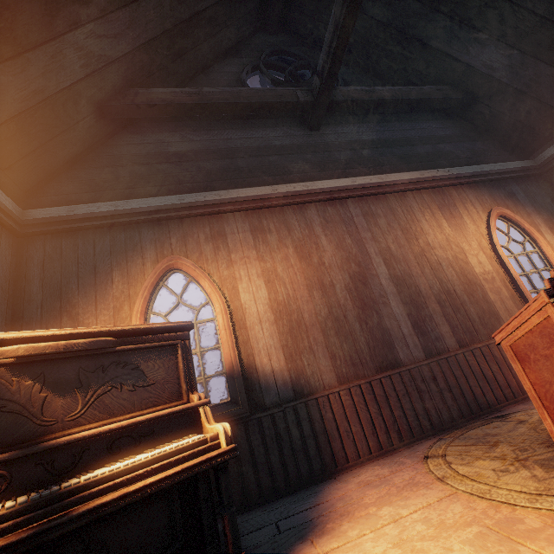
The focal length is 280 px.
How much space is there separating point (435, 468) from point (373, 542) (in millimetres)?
1116

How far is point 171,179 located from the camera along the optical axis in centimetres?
454

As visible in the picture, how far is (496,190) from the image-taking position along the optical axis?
18.6 feet

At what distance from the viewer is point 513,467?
2.20 m

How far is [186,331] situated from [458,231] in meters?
5.01

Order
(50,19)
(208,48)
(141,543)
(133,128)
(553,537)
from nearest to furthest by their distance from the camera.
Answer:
(553,537), (141,543), (50,19), (133,128), (208,48)

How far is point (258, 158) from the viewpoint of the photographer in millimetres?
5027

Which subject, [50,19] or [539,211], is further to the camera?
[539,211]

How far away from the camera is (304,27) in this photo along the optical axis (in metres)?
6.54

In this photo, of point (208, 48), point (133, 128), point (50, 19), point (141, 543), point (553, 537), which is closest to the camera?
point (553, 537)

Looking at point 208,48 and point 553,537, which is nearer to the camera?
point 553,537

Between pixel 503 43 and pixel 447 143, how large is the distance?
5.80 feet

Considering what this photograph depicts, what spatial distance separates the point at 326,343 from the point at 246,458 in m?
1.68

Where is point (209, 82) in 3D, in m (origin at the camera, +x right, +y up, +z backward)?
(-1.38, 3.95, -5.64)

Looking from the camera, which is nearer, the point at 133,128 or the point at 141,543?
the point at 141,543

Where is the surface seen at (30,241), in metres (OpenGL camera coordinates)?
(-3.30, 0.47, -3.71)

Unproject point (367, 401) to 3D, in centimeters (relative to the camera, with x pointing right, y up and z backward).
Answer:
(116, -160, -356)

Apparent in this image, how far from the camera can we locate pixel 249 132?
5.25 meters

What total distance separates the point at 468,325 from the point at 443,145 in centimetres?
407

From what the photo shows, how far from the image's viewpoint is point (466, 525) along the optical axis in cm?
172

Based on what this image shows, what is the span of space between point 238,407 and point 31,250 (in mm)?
3399

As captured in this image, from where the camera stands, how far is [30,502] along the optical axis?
1328 millimetres

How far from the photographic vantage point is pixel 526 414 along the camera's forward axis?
3.27 m
